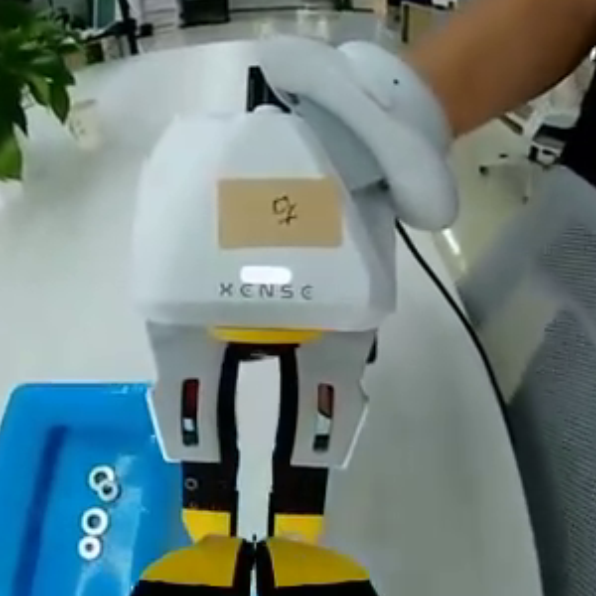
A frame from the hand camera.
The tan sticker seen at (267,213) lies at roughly eight centimetres from the camera.
